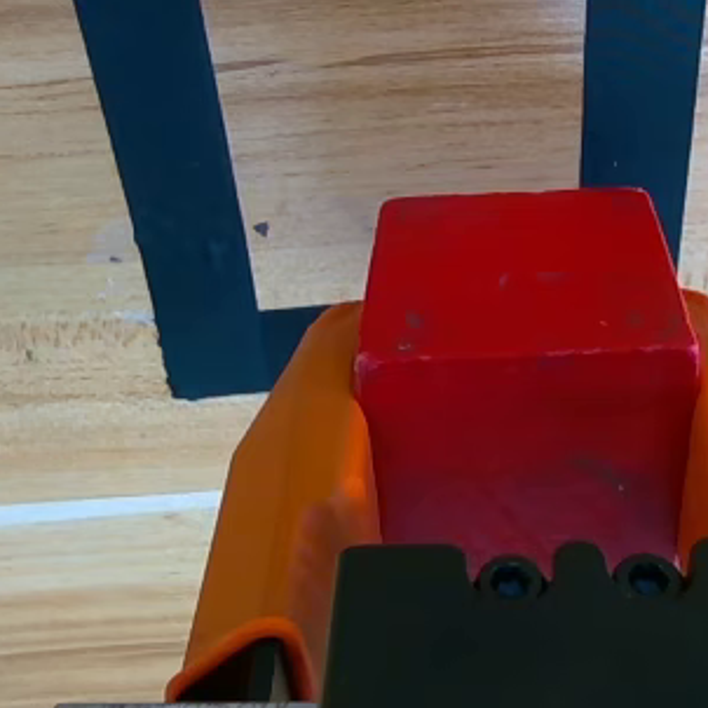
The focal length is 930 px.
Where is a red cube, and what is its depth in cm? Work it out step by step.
Location: (521, 322)
Endpoints: (355, 387), (702, 373)
Span in pixels = sqrt((702 - 355)**2 + (387 - 373)**2) = 347 px
Actual span ~ 4.0 cm
Distance from the camera = focal length * actual span / span in pixels = 930 * 4.0 / 347 = 10.7 cm
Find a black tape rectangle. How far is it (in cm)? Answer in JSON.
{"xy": [155, 130], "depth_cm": 15.8}
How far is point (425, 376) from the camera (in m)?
0.107
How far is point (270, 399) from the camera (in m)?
0.113
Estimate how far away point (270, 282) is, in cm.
17.6
